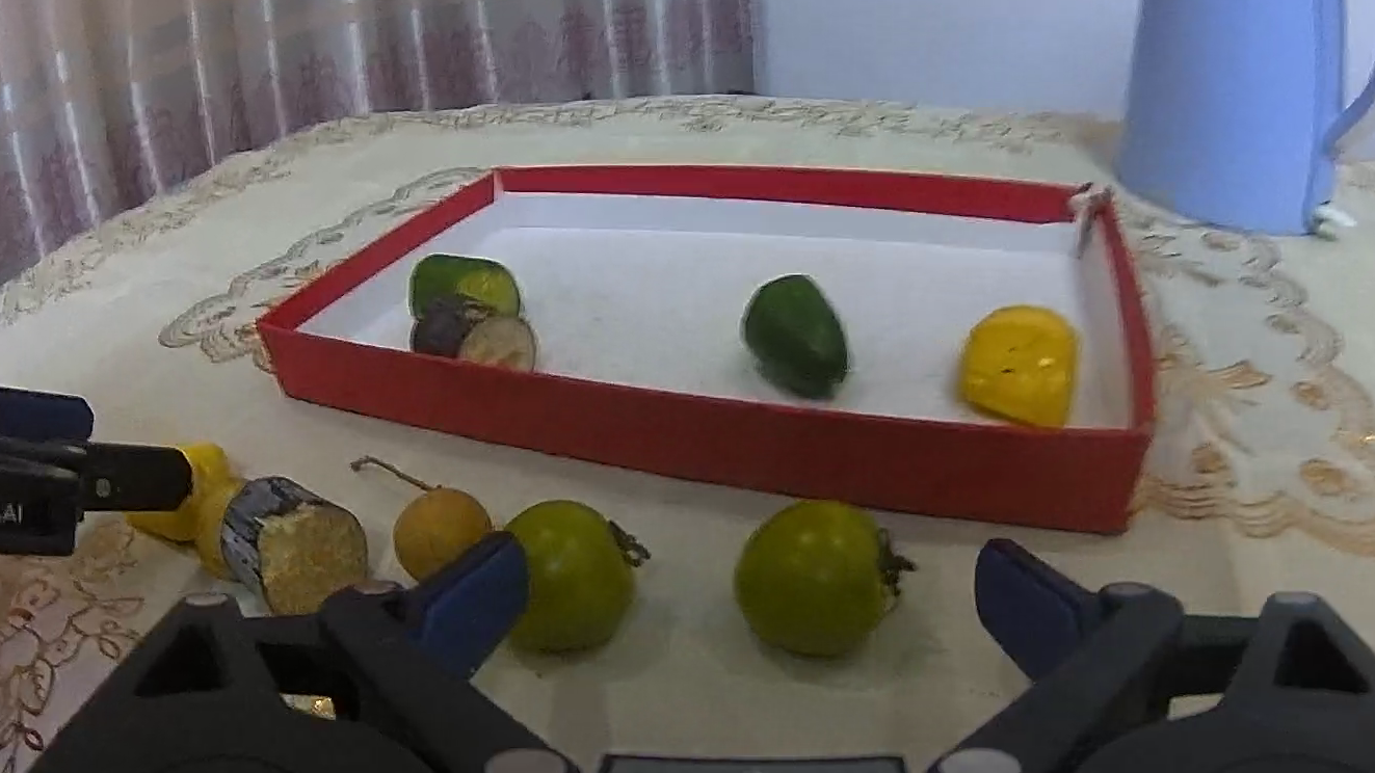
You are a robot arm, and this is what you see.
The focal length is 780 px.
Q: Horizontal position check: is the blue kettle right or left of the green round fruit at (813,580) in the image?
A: right
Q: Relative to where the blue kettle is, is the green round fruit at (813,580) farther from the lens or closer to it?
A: closer
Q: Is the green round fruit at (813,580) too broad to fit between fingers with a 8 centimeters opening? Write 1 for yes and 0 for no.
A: 0
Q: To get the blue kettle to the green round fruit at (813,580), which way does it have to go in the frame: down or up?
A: down
